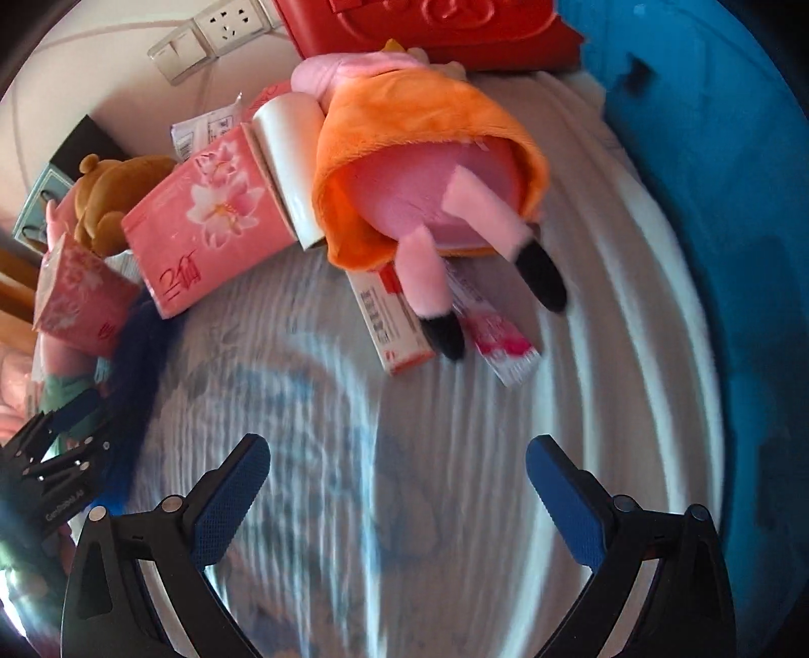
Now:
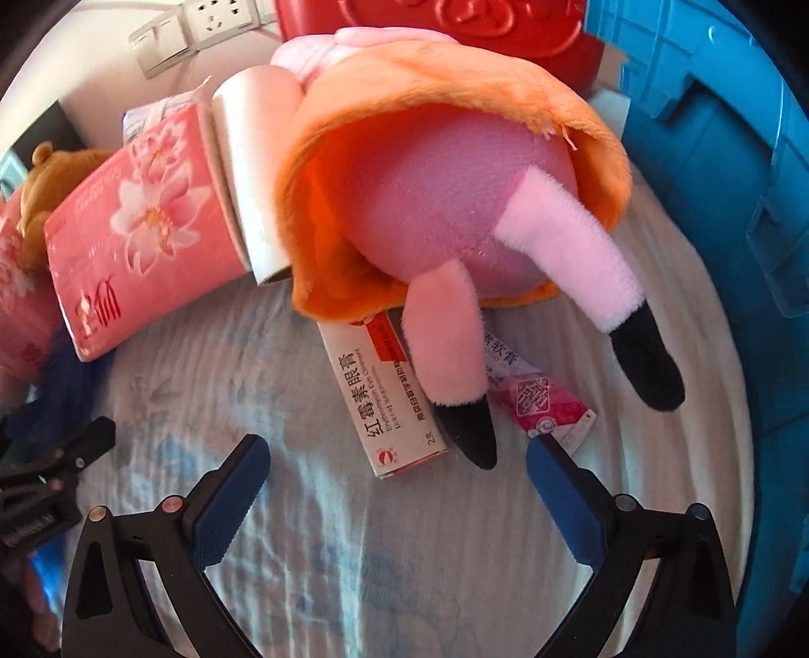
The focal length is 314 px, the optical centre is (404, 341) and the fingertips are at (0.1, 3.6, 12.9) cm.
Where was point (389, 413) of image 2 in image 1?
[393, 327]
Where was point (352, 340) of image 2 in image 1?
[369, 281]
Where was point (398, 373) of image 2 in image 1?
[399, 301]
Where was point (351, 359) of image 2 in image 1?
[368, 294]
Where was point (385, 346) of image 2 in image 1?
[390, 284]
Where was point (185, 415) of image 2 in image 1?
[251, 348]
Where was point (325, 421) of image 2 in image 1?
[352, 337]
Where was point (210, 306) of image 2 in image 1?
[268, 266]
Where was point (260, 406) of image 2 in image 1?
[308, 333]
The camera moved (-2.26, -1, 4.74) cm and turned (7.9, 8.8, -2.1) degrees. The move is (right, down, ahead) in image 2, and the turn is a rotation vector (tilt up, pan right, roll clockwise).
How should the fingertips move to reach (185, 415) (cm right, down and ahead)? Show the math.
Match in image 1: (251, 348)
Lens distortion: too large to triangulate
Estimated depth: about 11.5 cm
Right of the camera: about -10.0 cm
Down from the camera: about 3.4 cm
Offset = (right, down, depth) - fingertips = (-10.0, 3.4, 11.5) - (0.1, 3.6, 12.9) = (-10.1, -0.2, -1.4) cm
Between the fingers? no
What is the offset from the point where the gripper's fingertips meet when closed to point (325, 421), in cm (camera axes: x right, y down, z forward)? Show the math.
Match in image 1: (352, 337)
Lens distortion: too large to triangulate
Estimated depth: about 11.1 cm
Right of the camera: about -2.9 cm
Down from the camera: about 3.0 cm
Offset = (right, down, depth) - fingertips = (-2.9, 3.0, 11.1) - (0.1, 3.6, 12.9) = (-3.0, -0.6, -1.8) cm
Between the fingers? maybe
